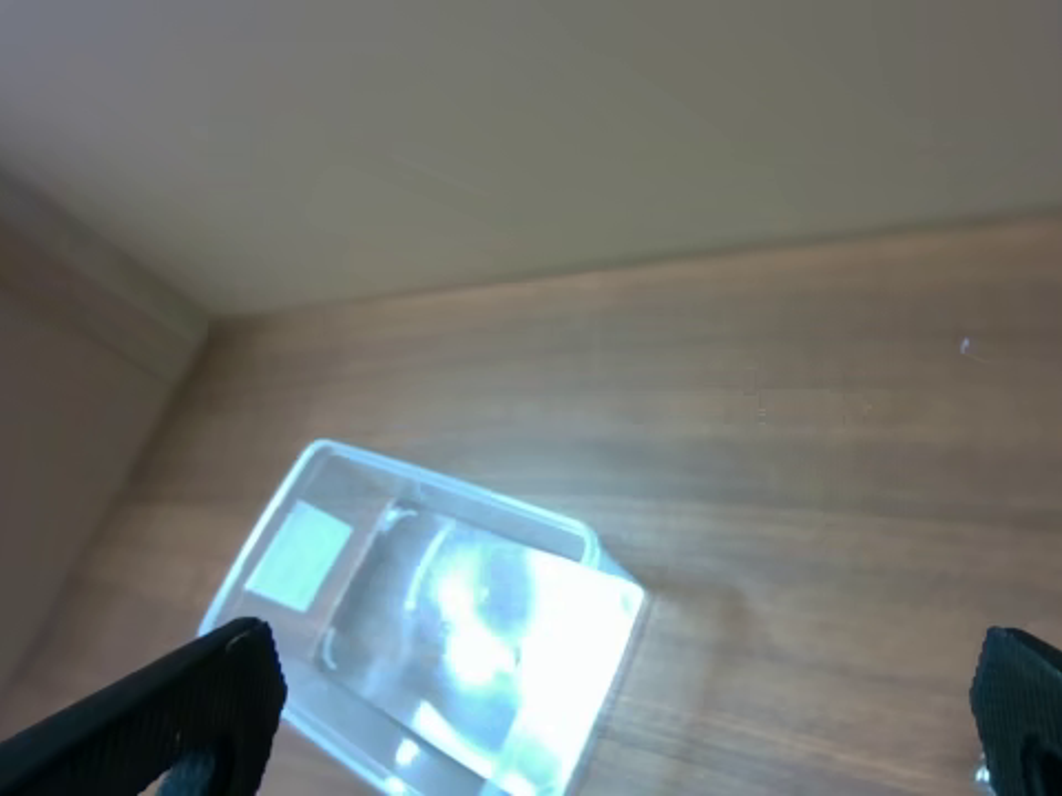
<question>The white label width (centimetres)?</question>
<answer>~5.6 cm</answer>
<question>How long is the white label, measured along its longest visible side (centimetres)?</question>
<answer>~8.1 cm</answer>
